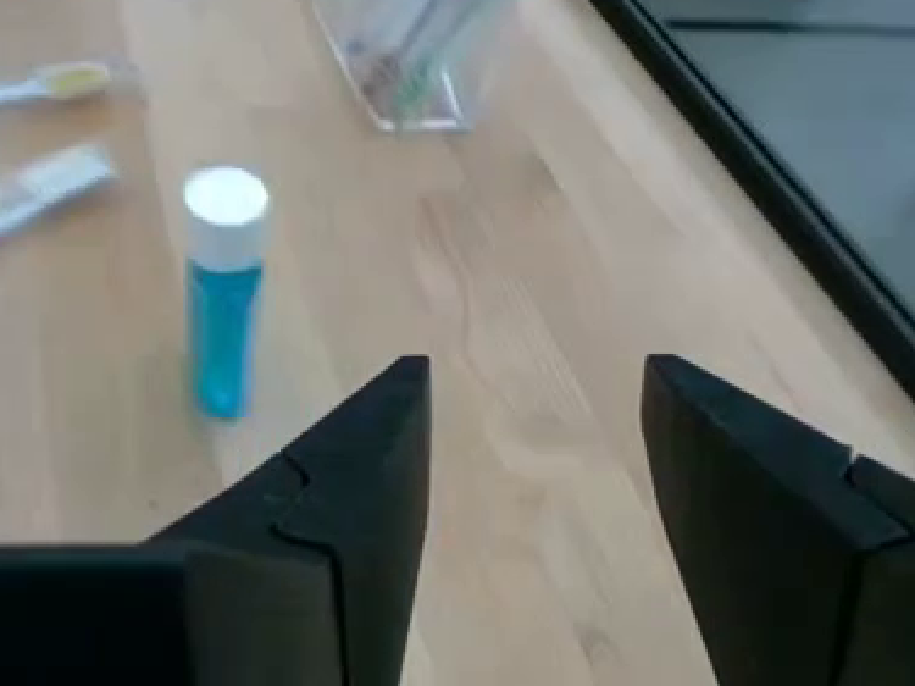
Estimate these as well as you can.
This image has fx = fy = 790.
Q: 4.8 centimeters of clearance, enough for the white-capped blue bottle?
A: Yes.
